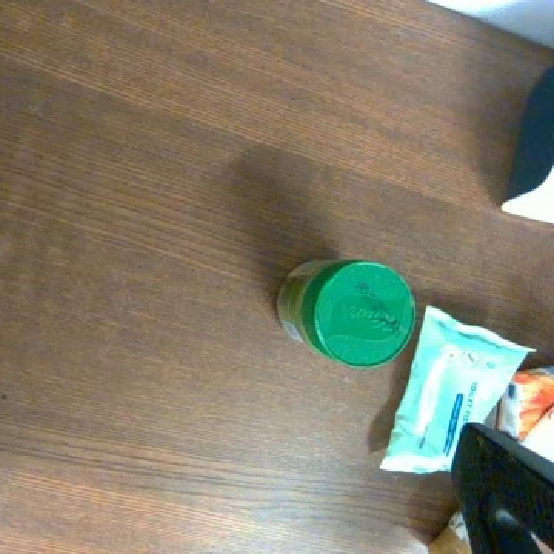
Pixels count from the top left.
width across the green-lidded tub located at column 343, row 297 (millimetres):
62
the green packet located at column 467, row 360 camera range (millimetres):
375
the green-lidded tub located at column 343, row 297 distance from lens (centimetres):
29.7
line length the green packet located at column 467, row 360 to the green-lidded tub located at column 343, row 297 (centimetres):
14.7
